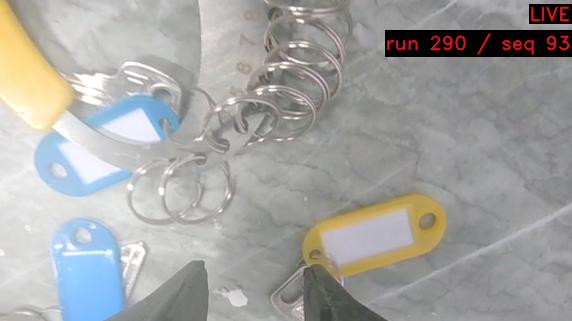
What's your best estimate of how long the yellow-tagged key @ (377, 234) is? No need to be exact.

5 cm.

